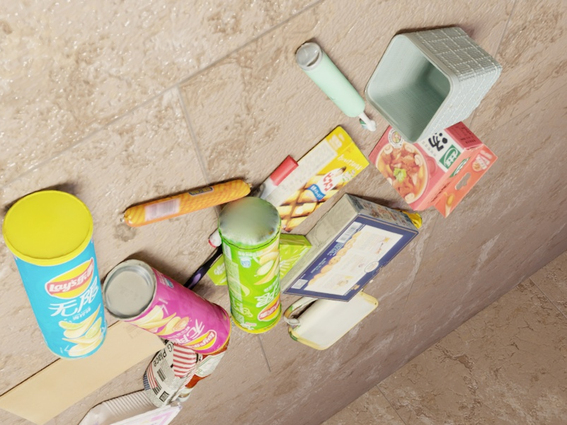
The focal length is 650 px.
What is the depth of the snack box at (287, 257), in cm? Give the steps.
Edges: (211, 281), (310, 244)
Physical size across the line of sight ≈ 14.8 cm
Size in the image = √((310 - 211)² + (281 - 244)²) = 106 px
Depth = focal length · physical size / size in the image = 650 · 14.8 / 106 = 90.8 cm
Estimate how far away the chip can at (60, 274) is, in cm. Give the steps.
Edges: (34, 192), (97, 351)
Physical size across the line of sight ≈ 16.2 cm
Size in the image = √((97 - 34)² + (351 - 192)²) = 171 px
Depth = focal length · physical size / size in the image = 650 · 16.2 / 171 = 61.6 cm
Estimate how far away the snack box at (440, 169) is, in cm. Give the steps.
Edges: (386, 128), (461, 200)
Physical size across the line of sight ≈ 13.3 cm
Size in the image = √((461 - 386)² + (200 - 128)²) = 104 px
Depth = focal length · physical size / size in the image = 650 · 13.3 / 104 = 83.1 cm
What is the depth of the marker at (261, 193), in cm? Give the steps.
Edges: (294, 159), (210, 245)
Physical size across the line of sight ≈ 14.2 cm
Size in the image = √((294 - 210)² + (245 - 159)²) = 120 px
Depth = focal length · physical size / size in the image = 650 · 14.2 / 120 = 76.9 cm
